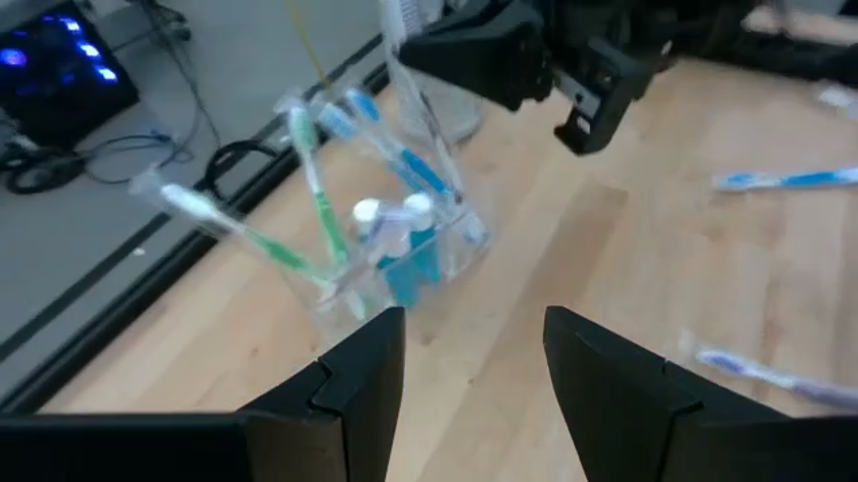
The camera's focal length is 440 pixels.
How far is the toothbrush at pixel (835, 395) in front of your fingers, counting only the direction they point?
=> That'd be 16.4cm.
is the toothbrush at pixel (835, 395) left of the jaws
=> nope
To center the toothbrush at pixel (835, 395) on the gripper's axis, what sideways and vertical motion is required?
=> Go 28.5cm to the right and 15.6cm down.
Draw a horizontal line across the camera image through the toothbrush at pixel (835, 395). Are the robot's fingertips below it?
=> Nope.
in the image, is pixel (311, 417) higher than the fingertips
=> Nope.
